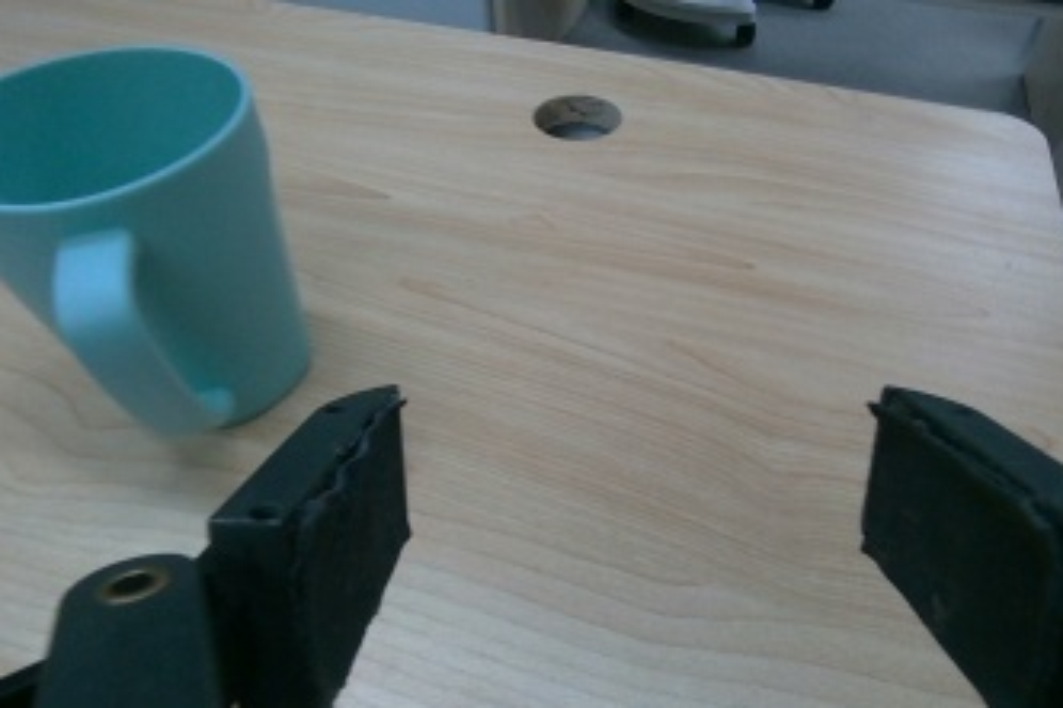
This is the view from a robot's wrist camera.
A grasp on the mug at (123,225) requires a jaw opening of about 8.4 cm.
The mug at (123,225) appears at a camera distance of 17.3 cm.
